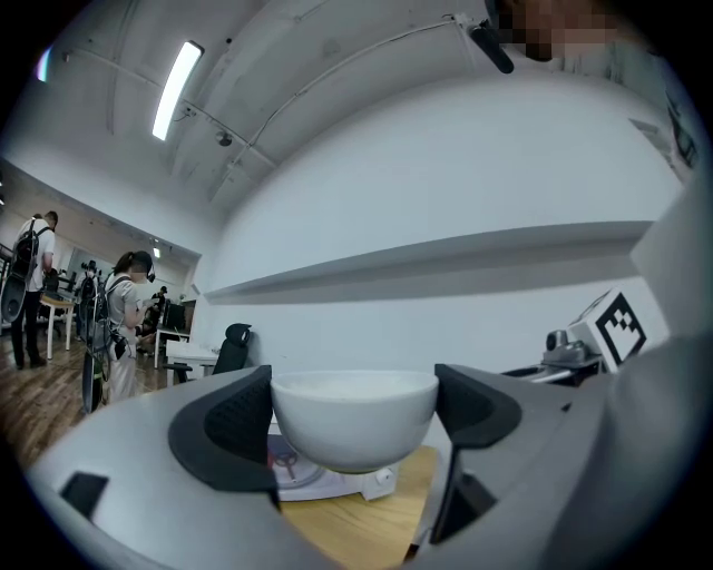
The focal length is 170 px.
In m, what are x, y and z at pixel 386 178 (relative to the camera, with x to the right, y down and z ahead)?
(0.145, -0.516, 0.735)

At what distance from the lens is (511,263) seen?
496 millimetres

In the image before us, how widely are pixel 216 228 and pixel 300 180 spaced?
103.33 inches

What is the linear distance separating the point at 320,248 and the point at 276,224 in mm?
673

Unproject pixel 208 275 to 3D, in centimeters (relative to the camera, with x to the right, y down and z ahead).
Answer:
(-272.4, -15.9, 252.2)

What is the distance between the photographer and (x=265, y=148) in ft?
5.35

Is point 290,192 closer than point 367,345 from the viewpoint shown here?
No

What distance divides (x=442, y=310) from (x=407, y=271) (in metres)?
0.23

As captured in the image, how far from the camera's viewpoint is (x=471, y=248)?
0.55m

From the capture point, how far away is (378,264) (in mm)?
759

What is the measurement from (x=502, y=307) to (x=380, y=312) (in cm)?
49.0

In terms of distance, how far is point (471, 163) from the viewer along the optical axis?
51.5 centimetres

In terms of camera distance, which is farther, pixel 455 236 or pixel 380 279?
pixel 380 279

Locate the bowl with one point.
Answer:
(354, 419)

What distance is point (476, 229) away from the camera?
0.46 metres

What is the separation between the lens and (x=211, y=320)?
218.6cm

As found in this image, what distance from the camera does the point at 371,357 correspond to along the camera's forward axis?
70.5cm

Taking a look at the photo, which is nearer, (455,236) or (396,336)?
(455,236)
